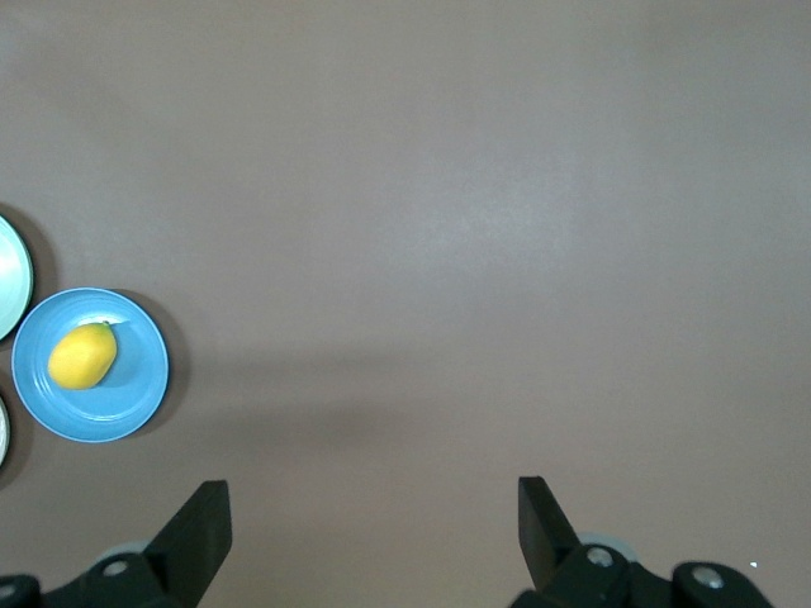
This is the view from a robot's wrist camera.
- If you counted objects on each side of the photo's vertical midline, which side's count, left or right, would leave out the lemon?
(A) left
(B) right
- B
- After turning this image 90 degrees to the left, is the blue plate at <133, 379> in the bottom or top half?
(A) bottom
(B) top
- A
- Suppose the lemon gets flicked horizontally so it leaves the picture as soon as possible. Does it go left or right?
(A) left
(B) right
- A
